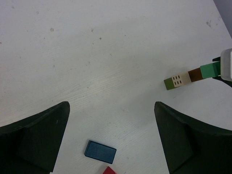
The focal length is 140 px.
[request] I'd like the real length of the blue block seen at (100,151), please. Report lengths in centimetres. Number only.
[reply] 6.1
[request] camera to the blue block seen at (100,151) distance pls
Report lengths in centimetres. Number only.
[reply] 28.5
